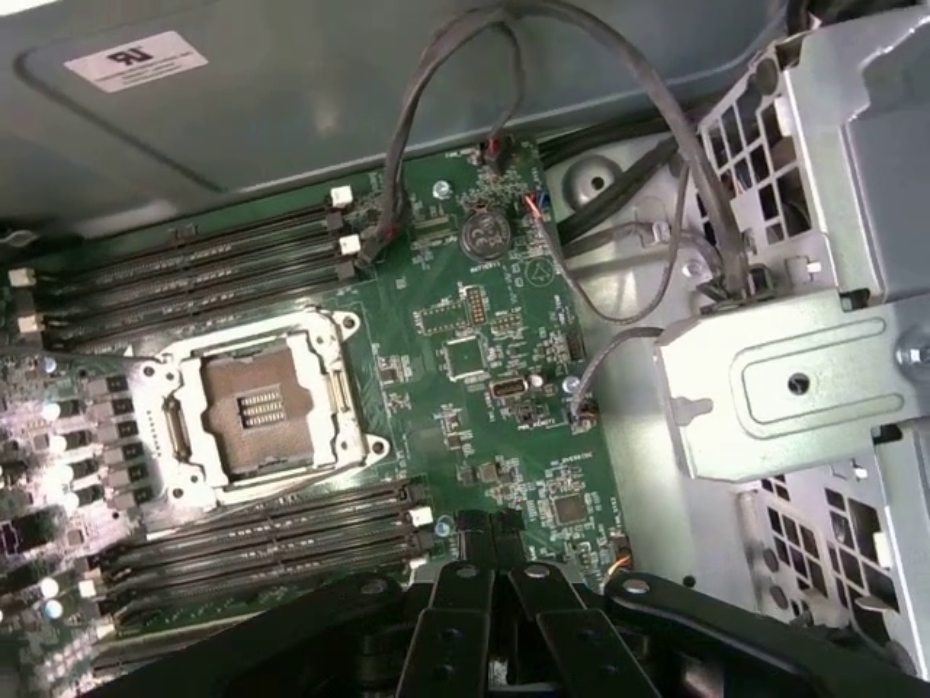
If the arm must grab whichever item is horizontally nearer the right edge of the image, which does it take, the silver metal drive bracket or the empty silver processor socket?
[1] the silver metal drive bracket
[2] the empty silver processor socket
[1]
Is the empty silver processor socket closer to the left or right edge of the photo?
[1] right
[2] left
[2]
With only the camera's flash as light, would the silver metal drive bracket receive less flash light than the empty silver processor socket?
[1] no
[2] yes
[1]
Suppose a leash fixed at the camera lets a toy go as far as the empty silver processor socket at most. Could the toy get to the silver metal drive bracket?
[1] no
[2] yes
[2]
